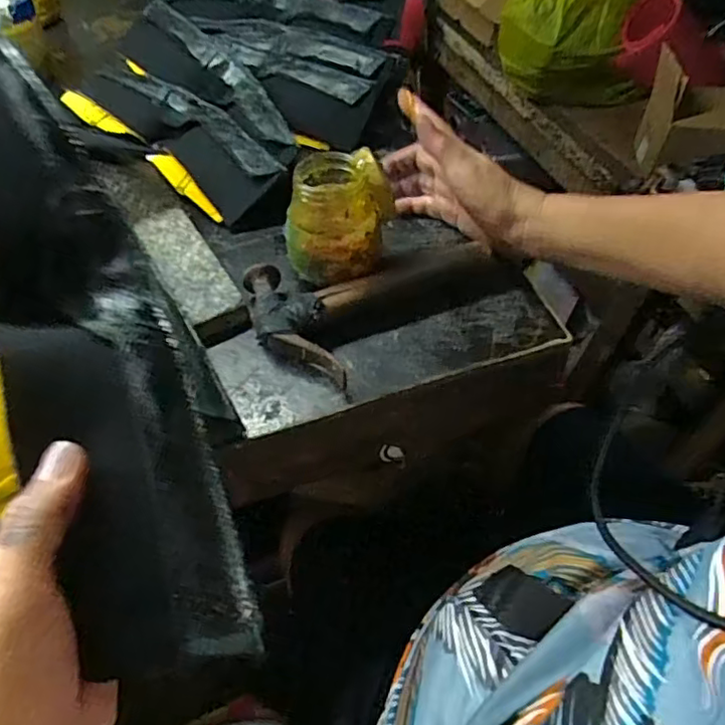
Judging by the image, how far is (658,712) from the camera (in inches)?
9.23

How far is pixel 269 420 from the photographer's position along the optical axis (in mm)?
396

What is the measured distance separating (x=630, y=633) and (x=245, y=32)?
0.692 metres

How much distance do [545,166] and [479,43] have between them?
1.082 feet

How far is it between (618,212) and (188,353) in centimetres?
30.6

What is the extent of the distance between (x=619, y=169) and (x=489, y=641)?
0.890m

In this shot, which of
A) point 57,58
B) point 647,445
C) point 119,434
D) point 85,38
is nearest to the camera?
point 119,434

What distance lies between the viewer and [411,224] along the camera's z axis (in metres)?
0.518

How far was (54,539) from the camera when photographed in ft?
0.659

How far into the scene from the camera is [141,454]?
22.3cm

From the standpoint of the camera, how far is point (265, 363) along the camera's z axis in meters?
0.430

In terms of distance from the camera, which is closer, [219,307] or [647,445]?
[219,307]

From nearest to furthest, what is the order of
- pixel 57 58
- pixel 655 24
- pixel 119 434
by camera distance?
1. pixel 119 434
2. pixel 57 58
3. pixel 655 24

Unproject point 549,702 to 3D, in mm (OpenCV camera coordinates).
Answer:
(74, 136, 250)

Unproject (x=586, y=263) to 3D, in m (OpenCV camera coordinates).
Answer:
(0.160, -0.071, 0.445)

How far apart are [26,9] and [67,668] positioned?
731 mm

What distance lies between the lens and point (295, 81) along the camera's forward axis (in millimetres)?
603

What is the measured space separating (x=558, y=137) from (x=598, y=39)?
0.170m

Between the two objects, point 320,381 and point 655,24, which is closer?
point 320,381

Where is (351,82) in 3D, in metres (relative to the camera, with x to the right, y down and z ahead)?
(-0.012, -0.270, 0.582)

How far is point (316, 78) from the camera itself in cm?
59.5

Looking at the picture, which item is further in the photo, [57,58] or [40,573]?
[57,58]

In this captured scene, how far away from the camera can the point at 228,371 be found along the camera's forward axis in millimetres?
425
